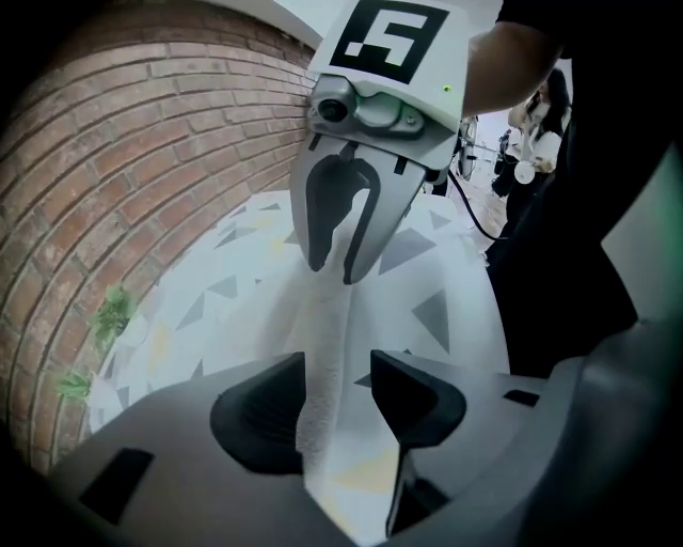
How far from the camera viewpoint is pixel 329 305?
18.2cm

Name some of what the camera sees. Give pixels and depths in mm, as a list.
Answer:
- towel (319, 363): 139 mm

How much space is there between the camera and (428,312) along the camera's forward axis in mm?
160

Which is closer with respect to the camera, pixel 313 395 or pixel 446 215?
pixel 313 395

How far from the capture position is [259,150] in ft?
1.49

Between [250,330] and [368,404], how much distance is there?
0.479 ft

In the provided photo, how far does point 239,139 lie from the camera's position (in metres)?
0.37

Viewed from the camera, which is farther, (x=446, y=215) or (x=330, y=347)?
(x=446, y=215)

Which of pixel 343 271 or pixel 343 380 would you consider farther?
pixel 343 271

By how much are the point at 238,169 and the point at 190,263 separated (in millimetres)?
328

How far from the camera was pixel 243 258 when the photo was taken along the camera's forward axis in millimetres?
262

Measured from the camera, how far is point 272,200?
17.06 inches

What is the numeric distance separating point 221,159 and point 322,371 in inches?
21.99

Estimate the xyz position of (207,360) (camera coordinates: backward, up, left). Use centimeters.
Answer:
(-14.4, -10.2, 15.3)

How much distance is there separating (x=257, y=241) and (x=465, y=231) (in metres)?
0.40

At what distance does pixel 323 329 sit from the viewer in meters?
0.16

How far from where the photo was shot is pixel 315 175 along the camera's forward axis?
11.4 centimetres

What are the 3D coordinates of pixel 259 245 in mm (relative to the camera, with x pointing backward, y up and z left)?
(-281, 54, 147)
